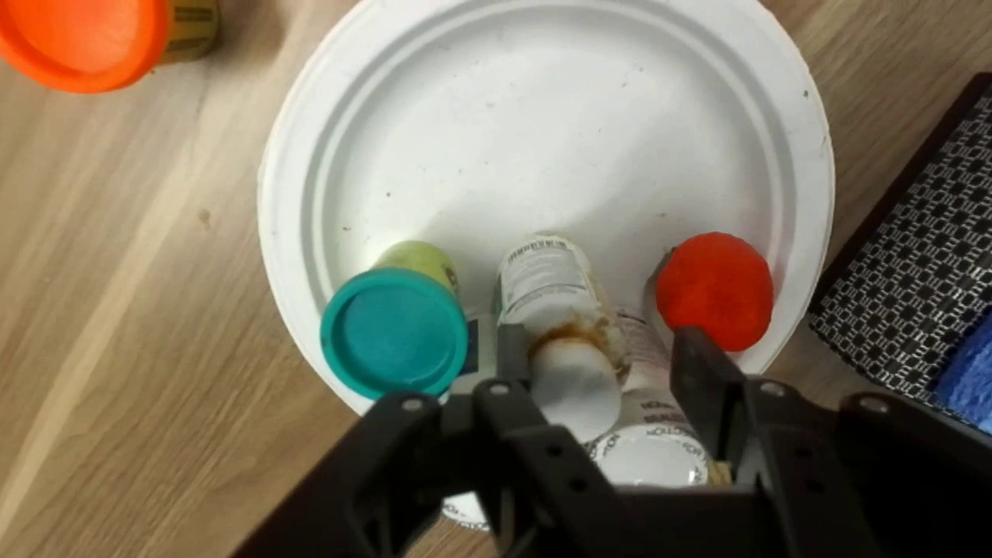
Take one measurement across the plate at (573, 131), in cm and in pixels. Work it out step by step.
Real span ≈ 21.4 cm
Edge pixels: (258, 217), (833, 158)
Span in pixels = sqrt((833 - 258)^2 + (217 - 158)^2) = 578 px
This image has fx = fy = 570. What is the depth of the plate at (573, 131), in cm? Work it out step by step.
Distance = focal length * real span / span in pixels = 570 * 21.4 / 578 = 21.1 cm
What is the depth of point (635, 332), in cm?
23.2
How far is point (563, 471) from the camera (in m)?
0.09
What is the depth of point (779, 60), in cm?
19.2
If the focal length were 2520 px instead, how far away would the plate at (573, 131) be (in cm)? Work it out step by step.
Distance = focal length * real span / span in pixels = 2520 * 21.4 / 578 = 93.3 cm
